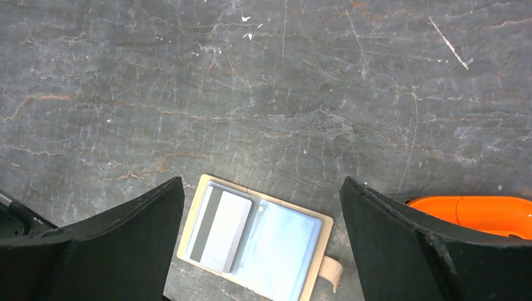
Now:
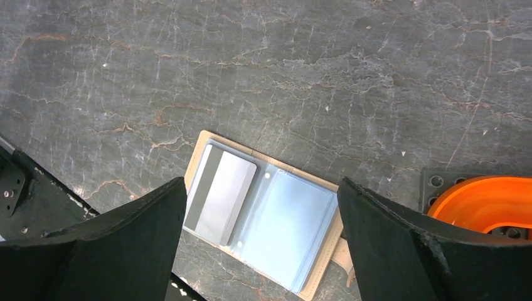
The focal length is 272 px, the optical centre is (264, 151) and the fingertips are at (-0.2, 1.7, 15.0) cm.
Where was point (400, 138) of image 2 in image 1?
[362, 172]
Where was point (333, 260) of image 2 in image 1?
[320, 275]
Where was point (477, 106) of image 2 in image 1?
[413, 146]
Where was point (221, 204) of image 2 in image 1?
[222, 237]
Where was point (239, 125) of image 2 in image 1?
[234, 168]
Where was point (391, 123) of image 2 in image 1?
[354, 161]
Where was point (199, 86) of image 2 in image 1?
[197, 137]
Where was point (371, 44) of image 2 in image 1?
[334, 103]
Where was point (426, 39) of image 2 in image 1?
[373, 99]
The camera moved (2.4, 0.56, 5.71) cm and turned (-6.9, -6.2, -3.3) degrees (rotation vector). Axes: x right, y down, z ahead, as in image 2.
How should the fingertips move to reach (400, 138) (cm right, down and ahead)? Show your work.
Match in image 1: (362, 172)
Lens distortion: small
Without the rotation = (362, 172) rotated by (6.9, 6.2, 3.3) degrees = (396, 146)
Shift in y = 146 - 138 = 8 px, too small to triangulate
Estimated depth ≈ 21.9 cm
Right of the camera = (x - centre x) * depth / focal length = (400 - 264) * 21.9 / 272 = 10.9 cm
Down from the camera = (y - centre y) * depth / focal length = (138 - 151) * 21.9 / 272 = -1.0 cm
Offset = (right, down, depth) - fingertips = (10.9, -1.0, 21.9) - (-0.2, 1.7, 15.0) = (11.1, -2.7, 6.9) cm
Is that point where the fingertips would close? no
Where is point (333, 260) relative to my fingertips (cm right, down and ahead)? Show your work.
Match in image 1: (320, 275)
Lens distortion: small
Without the rotation = (320, 275) rotated by (6.9, 6.2, 3.3) degrees = (342, 244)
Shift in y = 244 - 260 = -16 px
Pixels from centre = 244 - 151 = 93 px
Depth = (focal length * move down - pixels from centre * move ahead) / shift = (272 * 0.56 - 93 * 5.71) / (-16) = (152.32 - 531.03) / (-16) = -378.71 / (-16) = 23.7 cm
Right of the camera = (x - centre x) * depth / focal length = (333 - 264) * 23.7 / 272 = 6.0 cm
Down from the camera = (y - centre y) * depth / focal length = (260 - 151) * 23.7 / 272 = 9.5 cm
Offset = (right, down, depth) - fingertips = (6.0, 9.5, 23.7) - (-0.2, 1.7, 15.0) = (6.2, 7.8, 8.7) cm
Is that point where the fingertips would close? no
